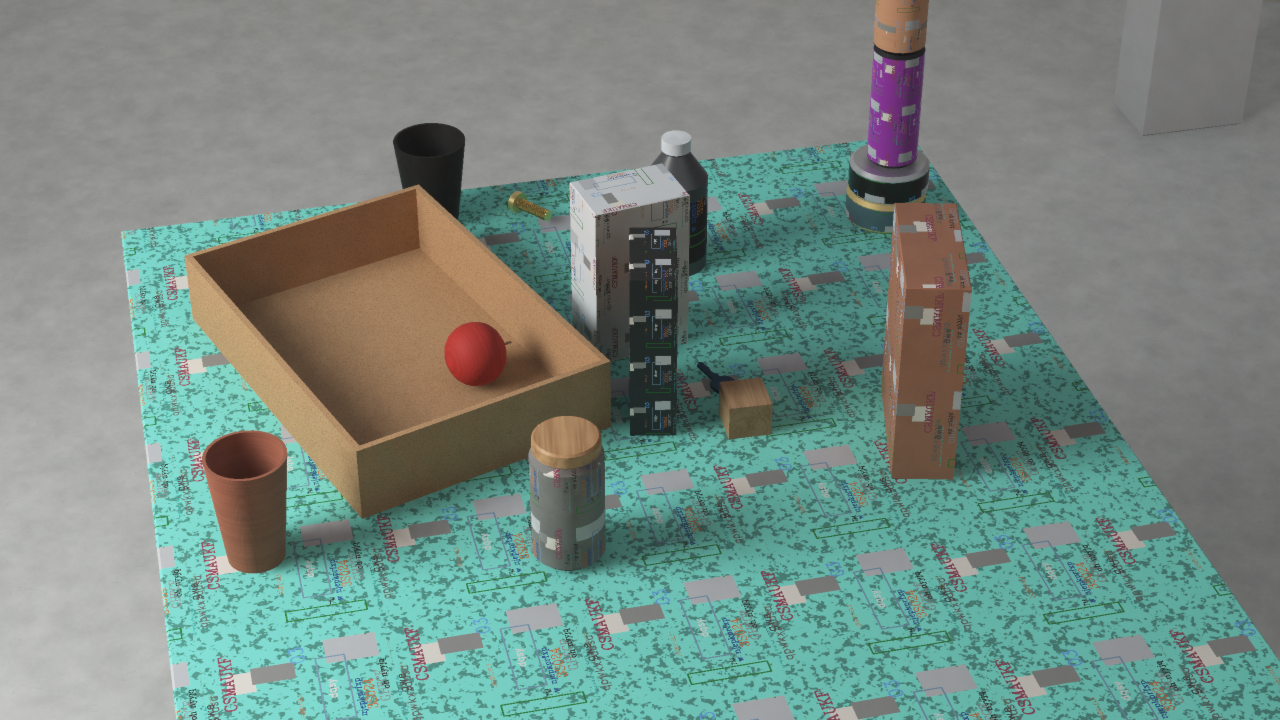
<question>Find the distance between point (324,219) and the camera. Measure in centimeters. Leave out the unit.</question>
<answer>233</answer>
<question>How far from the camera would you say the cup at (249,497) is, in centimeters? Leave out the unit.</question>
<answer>192</answer>
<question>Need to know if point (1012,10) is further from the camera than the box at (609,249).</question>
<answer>yes</answer>
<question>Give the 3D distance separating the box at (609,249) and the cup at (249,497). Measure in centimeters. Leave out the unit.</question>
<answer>45</answer>
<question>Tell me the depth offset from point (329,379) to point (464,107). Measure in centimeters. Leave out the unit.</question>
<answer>198</answer>
